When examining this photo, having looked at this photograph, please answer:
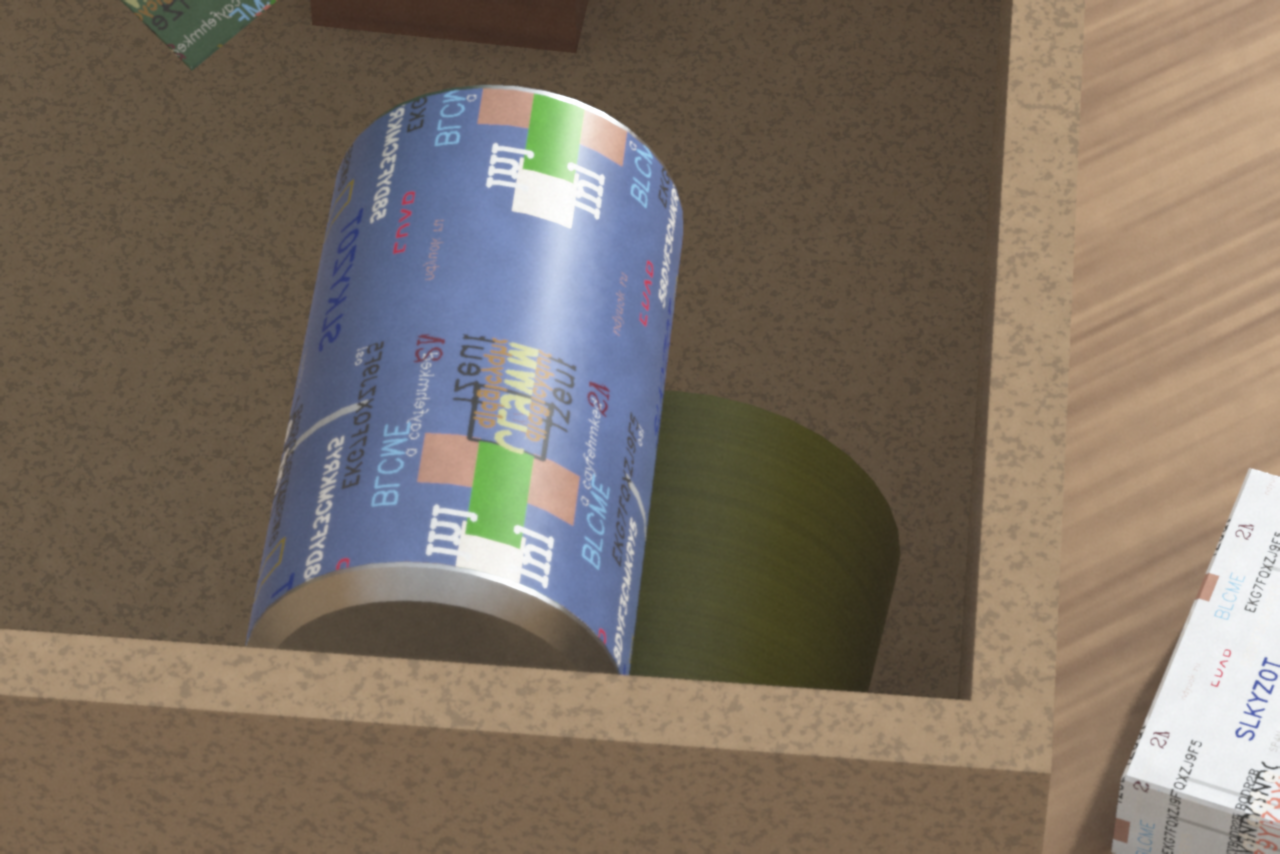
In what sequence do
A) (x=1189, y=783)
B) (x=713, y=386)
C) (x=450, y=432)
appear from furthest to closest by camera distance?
(x=713, y=386) > (x=1189, y=783) > (x=450, y=432)

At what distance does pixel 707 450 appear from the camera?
83.9cm

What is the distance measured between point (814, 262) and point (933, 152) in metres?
0.04

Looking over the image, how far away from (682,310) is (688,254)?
1.7 centimetres

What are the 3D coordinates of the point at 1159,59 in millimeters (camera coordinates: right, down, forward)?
(120, -85, 1035)

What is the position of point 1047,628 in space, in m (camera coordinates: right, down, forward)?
(0.065, 0.032, 0.709)

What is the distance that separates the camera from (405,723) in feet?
2.29

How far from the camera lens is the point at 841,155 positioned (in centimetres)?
101.1

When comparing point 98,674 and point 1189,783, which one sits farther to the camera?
point 1189,783

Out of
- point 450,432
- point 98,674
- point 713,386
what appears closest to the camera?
point 98,674

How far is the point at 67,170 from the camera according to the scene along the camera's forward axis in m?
1.01

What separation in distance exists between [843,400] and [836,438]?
0.036ft

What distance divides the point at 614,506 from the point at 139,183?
26.6cm

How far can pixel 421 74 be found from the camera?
3.374 feet

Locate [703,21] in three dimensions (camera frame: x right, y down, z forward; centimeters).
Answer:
(1.5, -9.4, 104.0)

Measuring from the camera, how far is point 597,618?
2.479 feet

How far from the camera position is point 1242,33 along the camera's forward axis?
1.04 meters

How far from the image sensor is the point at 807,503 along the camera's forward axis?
842mm

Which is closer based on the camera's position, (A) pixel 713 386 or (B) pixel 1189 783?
(B) pixel 1189 783

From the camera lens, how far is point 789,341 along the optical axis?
0.97 m

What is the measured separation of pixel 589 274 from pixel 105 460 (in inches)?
7.57

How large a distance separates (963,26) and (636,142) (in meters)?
0.23

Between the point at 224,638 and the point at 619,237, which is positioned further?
the point at 224,638
